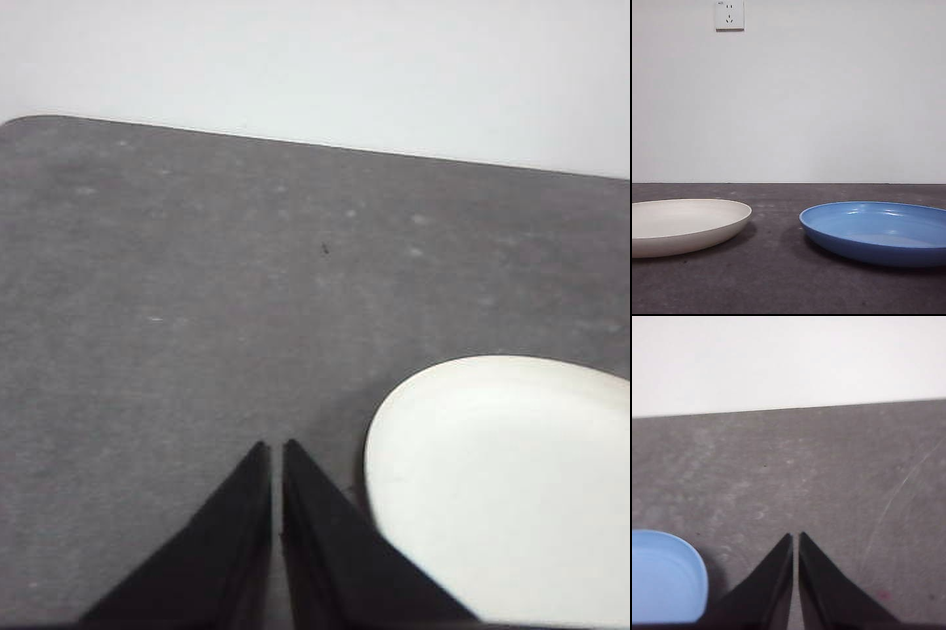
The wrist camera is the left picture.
8.8 cm forward along the gripper axis — would that still leave it short of the white plate at x=530, y=493? Write 1 for yes and 0 for no. -> 1
Relative to my gripper, is the white plate at x=530, y=493 on the left or the right? Tell me briefly. -> Right.
